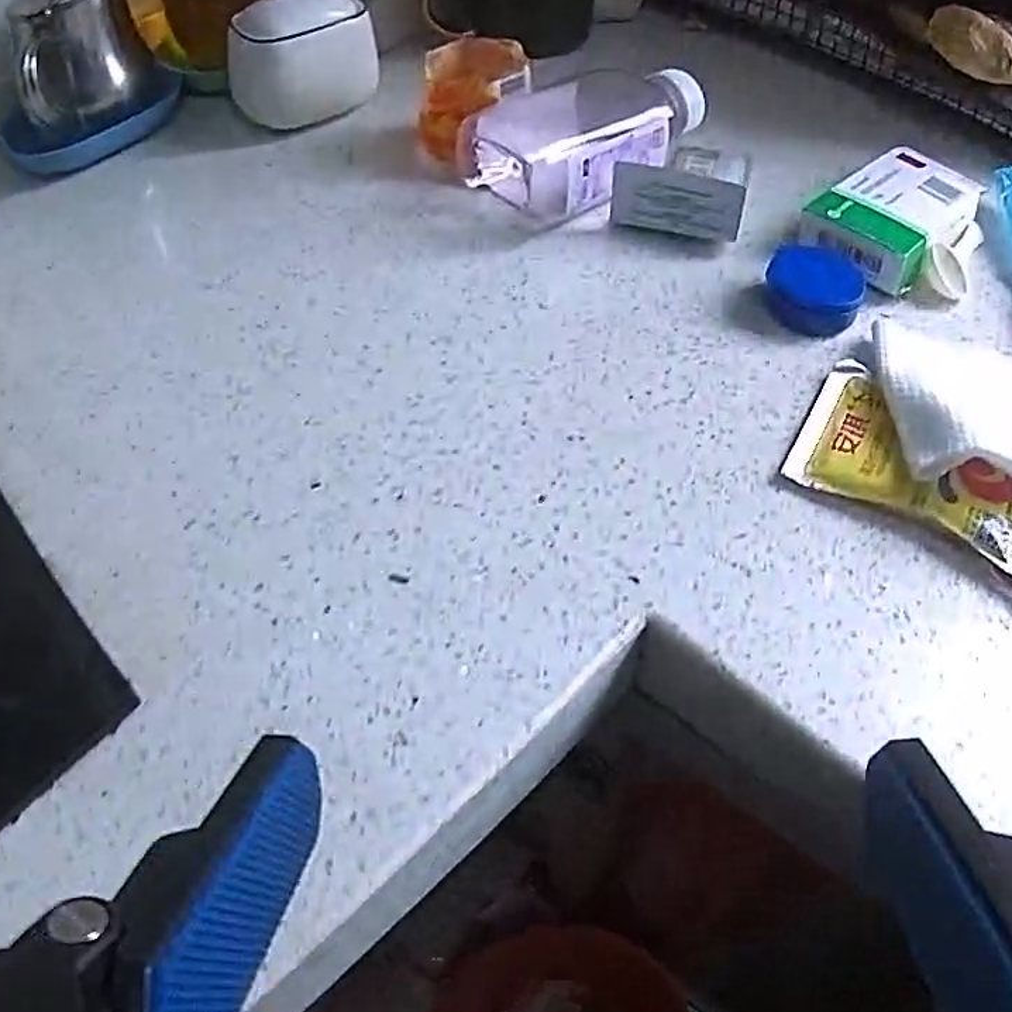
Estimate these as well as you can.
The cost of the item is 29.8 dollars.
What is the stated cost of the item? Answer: The stated cost of the item is 29.8 dollars.
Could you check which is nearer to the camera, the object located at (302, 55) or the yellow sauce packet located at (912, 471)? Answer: yellow sauce packet
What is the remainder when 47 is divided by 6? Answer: The remainder when 47 is divided by 6 is 5.
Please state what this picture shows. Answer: The picture shows a speckled pale countertop holding various containers, boxes and packets, viewed from above a gripper with blue-lined jaws.
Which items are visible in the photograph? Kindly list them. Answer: Visible items include a metal vessel on a blue tray, a white container, an orange packet, a clear bottle, small boxes, a blue round lid, a small white scoop, a yellow packet and a white cloth or tissue.
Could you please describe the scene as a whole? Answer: A pale, speckled countertop extends across the view, with a dark opening in its near edge. Towards the back and right are containers, a clear bottle lying on its side, small boxes, a blue lid-like object and a yellow packet partly covered by a white cloth or tissue. The two jaws of a gripper, lined in blue, are visible in the foreground.
